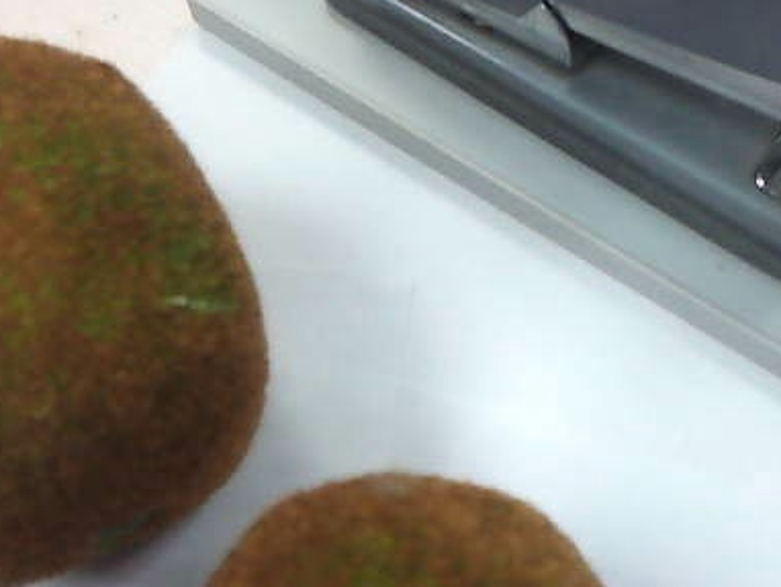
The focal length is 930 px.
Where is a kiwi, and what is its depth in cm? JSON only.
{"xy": [39, 367], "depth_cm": 10.1}
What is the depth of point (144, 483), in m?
0.108
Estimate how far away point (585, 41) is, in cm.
15.6
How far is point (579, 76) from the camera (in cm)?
15.8
